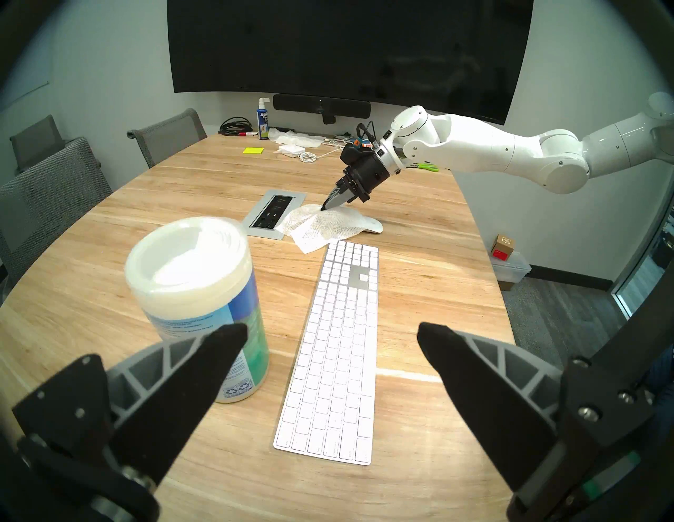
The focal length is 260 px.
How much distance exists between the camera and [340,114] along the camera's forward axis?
113.8cm

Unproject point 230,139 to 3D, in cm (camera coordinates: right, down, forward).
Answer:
(-51.0, -58.7, 118.7)

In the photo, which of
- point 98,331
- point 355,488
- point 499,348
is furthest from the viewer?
point 98,331

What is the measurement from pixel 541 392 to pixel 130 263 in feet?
0.862

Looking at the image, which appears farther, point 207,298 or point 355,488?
point 355,488

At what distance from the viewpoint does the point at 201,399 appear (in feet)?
0.253

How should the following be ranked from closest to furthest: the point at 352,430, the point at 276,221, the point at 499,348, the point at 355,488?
1. the point at 499,348
2. the point at 355,488
3. the point at 352,430
4. the point at 276,221

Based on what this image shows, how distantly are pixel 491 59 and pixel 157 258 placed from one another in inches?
51.27

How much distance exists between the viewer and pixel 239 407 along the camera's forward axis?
30.7 cm

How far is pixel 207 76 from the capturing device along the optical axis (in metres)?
1.103

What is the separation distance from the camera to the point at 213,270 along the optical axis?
0.635 ft

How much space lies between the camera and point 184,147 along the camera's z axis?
1.082 metres

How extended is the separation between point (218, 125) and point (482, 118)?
53.92 inches

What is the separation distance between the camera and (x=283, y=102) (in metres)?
1.140

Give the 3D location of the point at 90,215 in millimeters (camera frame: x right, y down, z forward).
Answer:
(-696, -127, 612)

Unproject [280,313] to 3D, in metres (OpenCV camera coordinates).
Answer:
(-0.092, 0.091, 0.425)

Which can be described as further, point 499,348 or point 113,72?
point 113,72

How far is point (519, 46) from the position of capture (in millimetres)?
794

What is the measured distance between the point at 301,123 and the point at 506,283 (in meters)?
1.598

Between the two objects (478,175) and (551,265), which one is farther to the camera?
(551,265)

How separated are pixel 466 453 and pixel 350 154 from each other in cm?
53.9

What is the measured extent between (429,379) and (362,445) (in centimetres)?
13.7

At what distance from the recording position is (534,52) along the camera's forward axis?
2.882 feet
